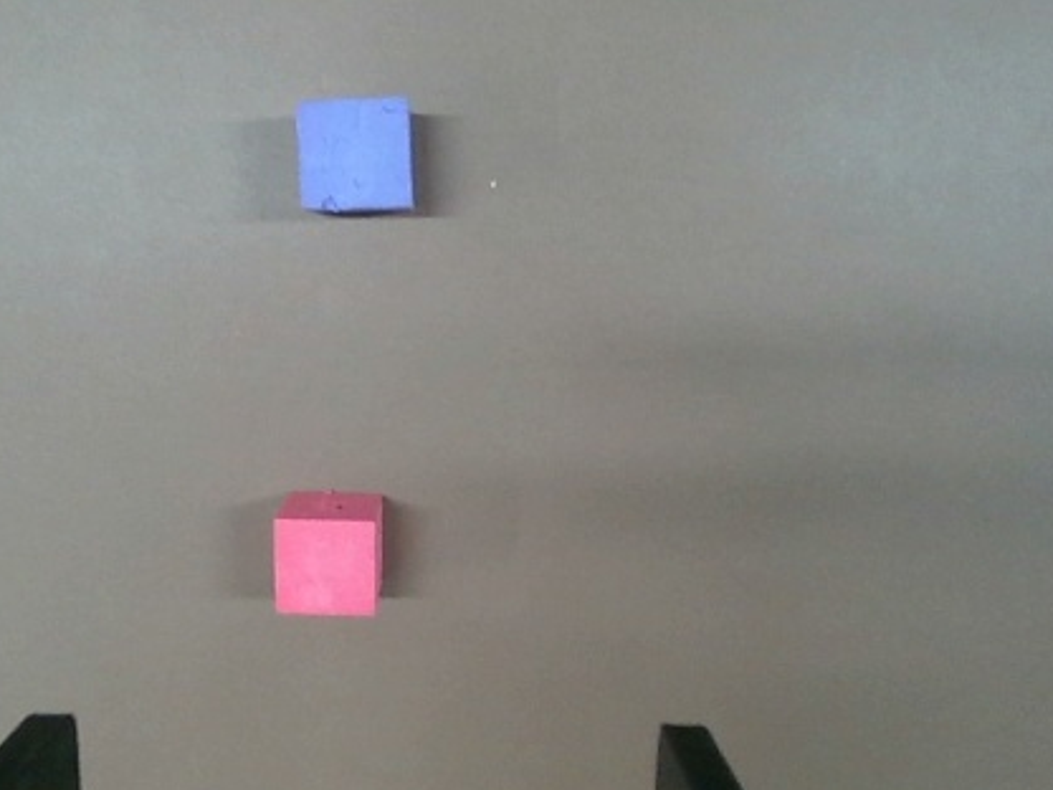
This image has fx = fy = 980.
Looking at the picture, what's the actual width of the purple cube at (353, 137)? A rough figure will do. Reply in plain English.

My estimate is 61 mm.

width of the pinkish-red cube at (330, 530)? A rough figure will do. Reply in plain English.

I'd put it at 63 mm.

